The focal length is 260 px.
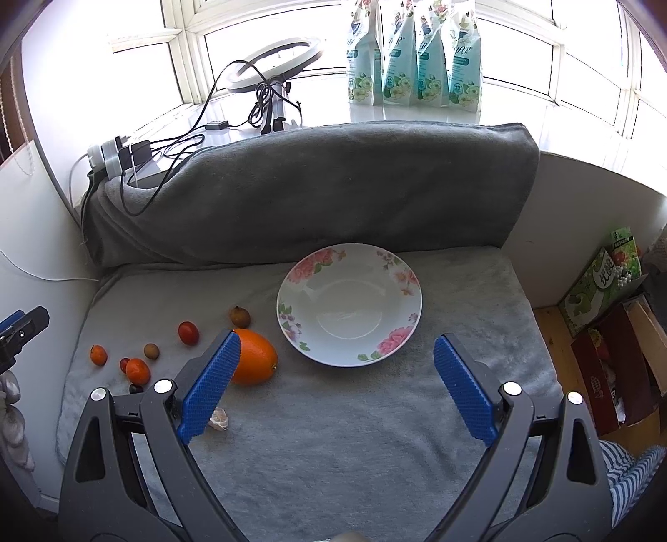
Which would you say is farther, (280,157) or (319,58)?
(319,58)

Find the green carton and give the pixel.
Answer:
(605,279)

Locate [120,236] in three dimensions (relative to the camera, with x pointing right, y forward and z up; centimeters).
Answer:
(-41.8, 36.9, 5.1)

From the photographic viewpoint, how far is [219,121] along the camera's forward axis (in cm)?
39.4

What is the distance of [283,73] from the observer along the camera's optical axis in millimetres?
405

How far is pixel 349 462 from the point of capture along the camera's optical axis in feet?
0.667

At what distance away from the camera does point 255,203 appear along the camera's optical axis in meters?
0.313

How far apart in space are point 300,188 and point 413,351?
24.2 cm

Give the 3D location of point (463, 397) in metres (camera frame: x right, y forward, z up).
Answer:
(0.048, 0.078, -0.050)

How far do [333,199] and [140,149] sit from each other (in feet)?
1.201

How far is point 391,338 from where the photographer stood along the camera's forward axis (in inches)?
10.97

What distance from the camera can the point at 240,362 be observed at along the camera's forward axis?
24.3cm

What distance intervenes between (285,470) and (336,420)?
0.272 ft

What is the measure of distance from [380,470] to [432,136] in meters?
0.368

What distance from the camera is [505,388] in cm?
6.6

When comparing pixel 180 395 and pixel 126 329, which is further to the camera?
pixel 126 329

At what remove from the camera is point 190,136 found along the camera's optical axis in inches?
15.86

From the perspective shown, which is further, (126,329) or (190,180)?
(126,329)
